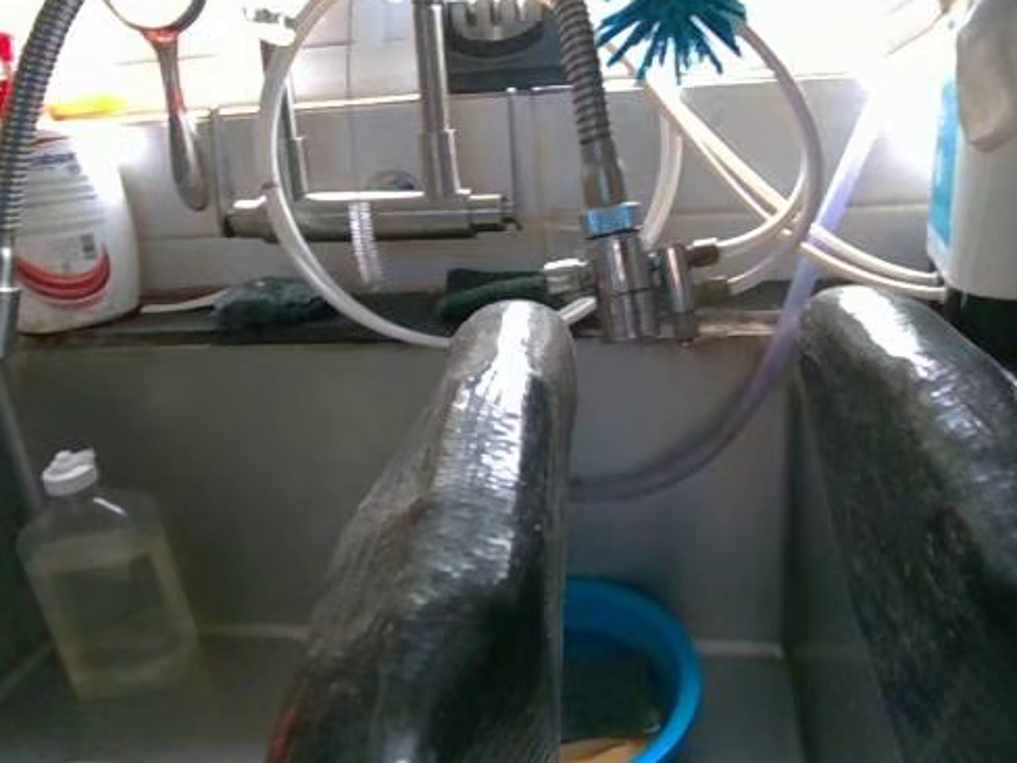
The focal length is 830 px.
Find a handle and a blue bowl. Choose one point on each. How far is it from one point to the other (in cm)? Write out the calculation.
Handle: pixel (182, 138), depth: about 56.0 cm
Blue bowl: pixel (605, 609), depth: about 50.9 cm
Difference across the image: about 41.4 cm
Depth difference = 56.0 - 50.9 = 5.1 cm
Distance = sqrt(difference across the image^2 + depth difference^2) = sqrt(41.4^2 + 5.1^2) = 41.7 cm
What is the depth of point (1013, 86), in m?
0.33
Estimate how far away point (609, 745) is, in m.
0.45
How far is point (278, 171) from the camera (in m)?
0.49
